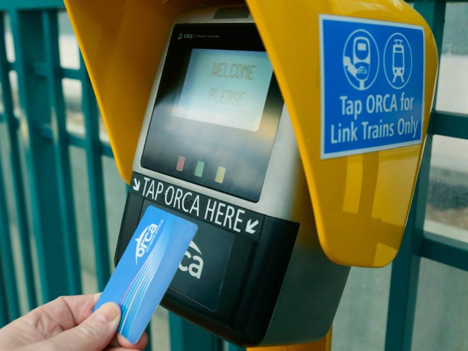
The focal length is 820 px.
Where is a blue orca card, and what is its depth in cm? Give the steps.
Location: (146, 269)
Endpoints: (119, 332), (172, 214)
Apparent size = √((172 − 119)² + (332 − 214)²) = 129 px
True size ≈ 8.6 cm
Distance from the camera = focal length × true size / apparent size = 820 × 8.6 / 129 = 54.7 cm
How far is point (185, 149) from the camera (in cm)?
57.1
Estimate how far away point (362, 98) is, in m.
0.49
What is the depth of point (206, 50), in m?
0.57
